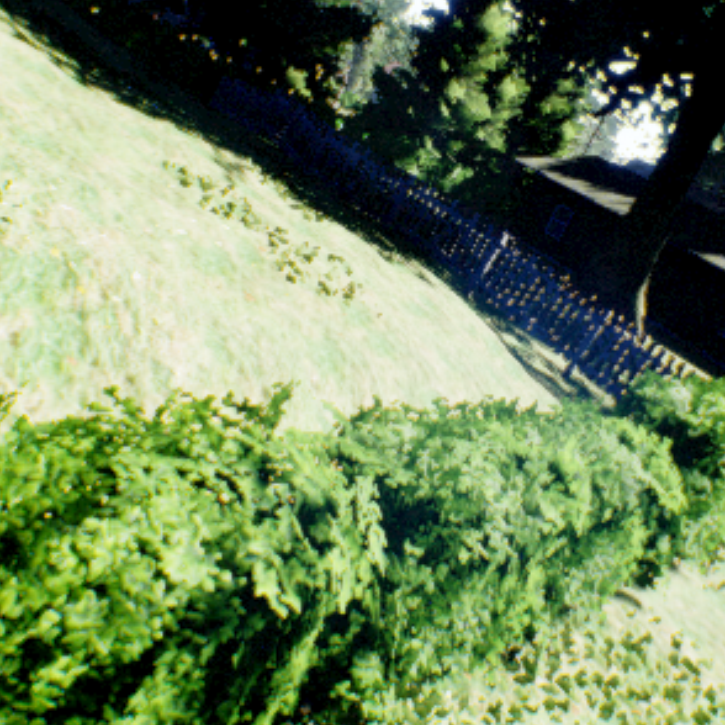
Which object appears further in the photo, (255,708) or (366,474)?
(255,708)

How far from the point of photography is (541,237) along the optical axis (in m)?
37.4

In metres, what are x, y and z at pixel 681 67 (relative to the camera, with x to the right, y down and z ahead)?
(12.45, -11.44, 27.91)

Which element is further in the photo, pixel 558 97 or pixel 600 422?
pixel 558 97

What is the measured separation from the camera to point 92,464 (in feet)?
11.9

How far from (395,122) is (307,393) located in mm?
34749

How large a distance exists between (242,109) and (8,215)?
1886 centimetres

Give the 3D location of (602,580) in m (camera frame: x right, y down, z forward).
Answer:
(2.35, 2.03, 7.76)

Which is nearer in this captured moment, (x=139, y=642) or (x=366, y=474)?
(x=139, y=642)

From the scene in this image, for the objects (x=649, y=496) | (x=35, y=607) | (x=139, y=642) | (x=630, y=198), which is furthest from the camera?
(x=630, y=198)

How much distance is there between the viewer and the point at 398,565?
4.60m

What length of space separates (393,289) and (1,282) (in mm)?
6353

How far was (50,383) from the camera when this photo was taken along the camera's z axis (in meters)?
5.92

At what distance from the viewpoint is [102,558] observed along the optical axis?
2.94 metres

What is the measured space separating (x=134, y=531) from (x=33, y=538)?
31cm

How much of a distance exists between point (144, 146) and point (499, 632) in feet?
22.1

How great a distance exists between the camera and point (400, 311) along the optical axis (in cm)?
1060

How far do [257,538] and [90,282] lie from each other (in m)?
3.67

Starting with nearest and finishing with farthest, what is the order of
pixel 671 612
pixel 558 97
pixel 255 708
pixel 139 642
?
pixel 139 642, pixel 255 708, pixel 671 612, pixel 558 97

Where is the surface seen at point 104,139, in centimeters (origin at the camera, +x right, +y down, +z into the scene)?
(-282, -254, 897)

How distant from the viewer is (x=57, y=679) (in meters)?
3.15

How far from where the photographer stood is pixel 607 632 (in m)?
7.82

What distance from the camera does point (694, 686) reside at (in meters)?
7.51
